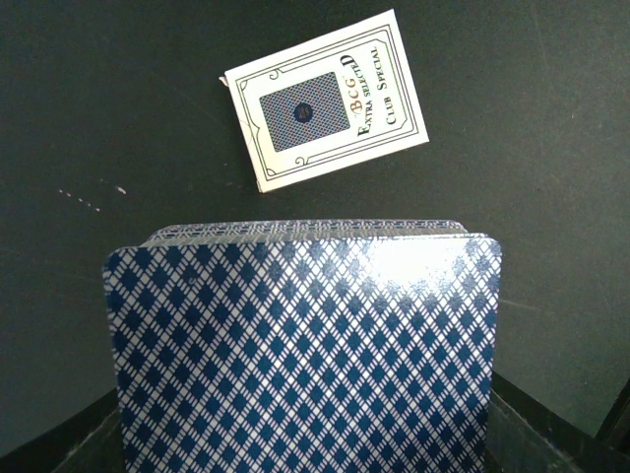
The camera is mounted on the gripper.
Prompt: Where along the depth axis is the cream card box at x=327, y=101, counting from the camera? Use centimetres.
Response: About 19.1 cm

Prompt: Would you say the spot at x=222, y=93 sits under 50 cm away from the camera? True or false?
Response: True

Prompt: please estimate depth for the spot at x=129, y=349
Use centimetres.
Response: About 7.4 cm

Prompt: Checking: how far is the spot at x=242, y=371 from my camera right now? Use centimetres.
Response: About 7.5 cm

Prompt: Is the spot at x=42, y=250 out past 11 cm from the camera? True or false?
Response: True

